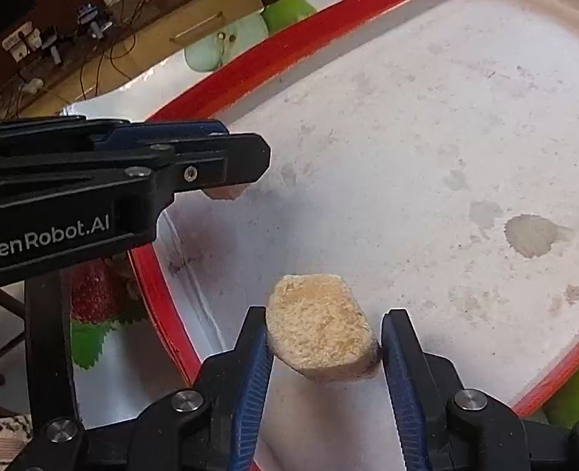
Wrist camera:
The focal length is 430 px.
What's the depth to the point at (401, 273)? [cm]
Approx. 15.5 centimetres.
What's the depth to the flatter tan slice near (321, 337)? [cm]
Approx. 11.6 centimetres.
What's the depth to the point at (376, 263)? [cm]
Approx. 16.0 centimetres.
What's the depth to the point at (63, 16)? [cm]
Approx. 157.3 centimetres.
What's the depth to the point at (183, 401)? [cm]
Approx. 8.1 centimetres.
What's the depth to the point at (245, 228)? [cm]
Approx. 18.8 centimetres.
